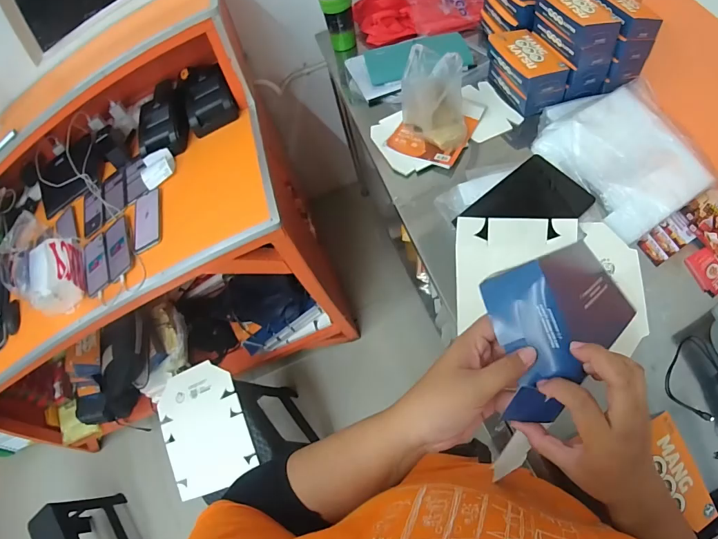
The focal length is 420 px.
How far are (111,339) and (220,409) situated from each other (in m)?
0.474

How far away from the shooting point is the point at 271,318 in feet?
4.627

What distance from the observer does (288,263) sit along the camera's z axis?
3.278 ft

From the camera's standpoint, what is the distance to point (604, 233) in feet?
2.270

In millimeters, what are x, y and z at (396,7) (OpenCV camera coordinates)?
(61, -738, 1032)

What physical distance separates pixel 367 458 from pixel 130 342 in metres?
1.130

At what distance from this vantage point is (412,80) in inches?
30.00

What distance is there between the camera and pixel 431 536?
0.794 ft

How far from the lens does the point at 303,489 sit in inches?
13.50

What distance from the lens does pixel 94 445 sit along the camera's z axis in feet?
4.840

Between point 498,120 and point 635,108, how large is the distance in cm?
32.1

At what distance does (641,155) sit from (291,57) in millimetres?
1111

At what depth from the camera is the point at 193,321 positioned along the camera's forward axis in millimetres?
1522

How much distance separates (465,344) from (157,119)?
0.990 metres

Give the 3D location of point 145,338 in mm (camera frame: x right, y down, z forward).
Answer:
(-741, 220, 1296)

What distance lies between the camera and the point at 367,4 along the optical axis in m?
1.049

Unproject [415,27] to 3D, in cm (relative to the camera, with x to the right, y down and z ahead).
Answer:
(11.8, -66.4, 102.1)

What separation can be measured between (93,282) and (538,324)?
0.990 meters
